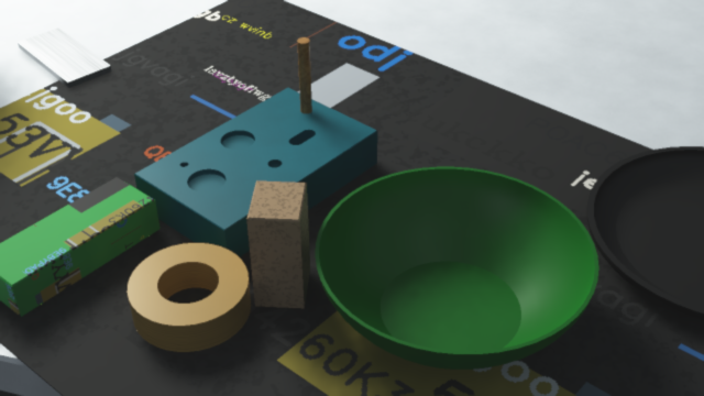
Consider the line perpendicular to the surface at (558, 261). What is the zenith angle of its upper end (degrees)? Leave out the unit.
51
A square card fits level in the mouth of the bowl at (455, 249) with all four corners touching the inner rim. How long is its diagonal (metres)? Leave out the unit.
0.137
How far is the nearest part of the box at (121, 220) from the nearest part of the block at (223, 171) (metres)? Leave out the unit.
0.006
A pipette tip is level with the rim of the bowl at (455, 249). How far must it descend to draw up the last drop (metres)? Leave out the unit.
0.041
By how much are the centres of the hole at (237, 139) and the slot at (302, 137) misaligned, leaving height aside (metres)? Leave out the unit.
0.040
